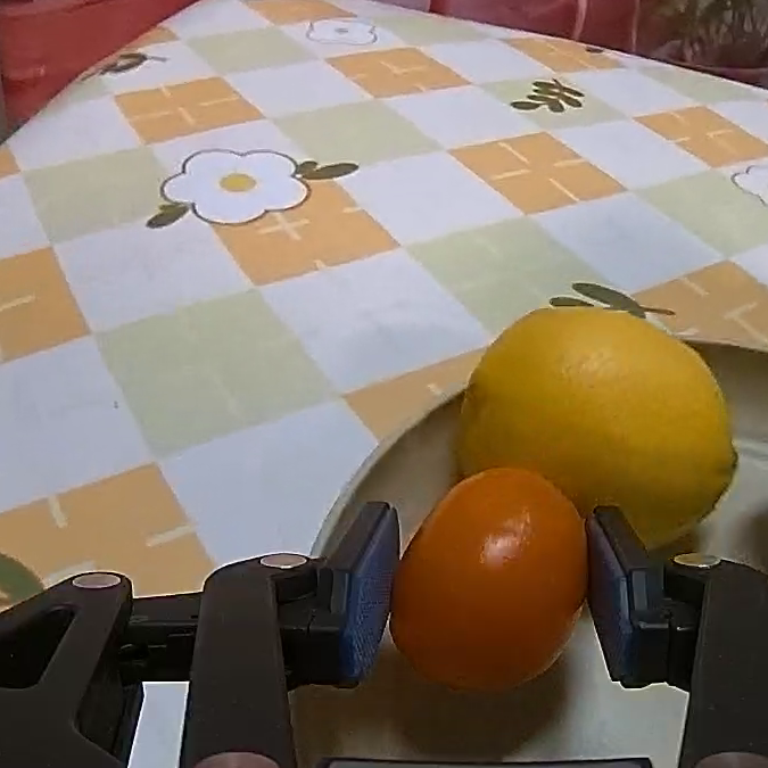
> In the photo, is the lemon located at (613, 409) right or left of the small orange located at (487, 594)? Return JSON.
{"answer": "right"}
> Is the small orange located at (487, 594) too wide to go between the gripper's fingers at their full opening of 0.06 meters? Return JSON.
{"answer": false}
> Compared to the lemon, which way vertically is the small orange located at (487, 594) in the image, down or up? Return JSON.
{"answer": "down"}
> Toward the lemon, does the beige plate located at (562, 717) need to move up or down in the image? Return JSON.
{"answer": "up"}
